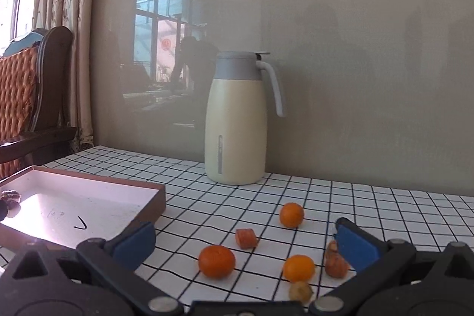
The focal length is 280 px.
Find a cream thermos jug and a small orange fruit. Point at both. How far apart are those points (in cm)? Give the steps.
Cream thermos jug: at (236, 112), depth ≈ 54.5 cm
Small orange fruit: at (217, 260), depth ≈ 29.7 cm
Gap in the image plane ≈ 20.3 cm
Depth gap = 54.5 - 29.7 = 24.8 cm
Total distance = √(gap in the image plane² + depth gap²) = √(20.3² + 24.8²) = 32.0 cm
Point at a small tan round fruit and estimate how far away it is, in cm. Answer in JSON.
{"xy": [301, 292], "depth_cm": 26.0}
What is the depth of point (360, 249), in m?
0.105
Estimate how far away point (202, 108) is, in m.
0.717
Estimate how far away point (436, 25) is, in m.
0.483
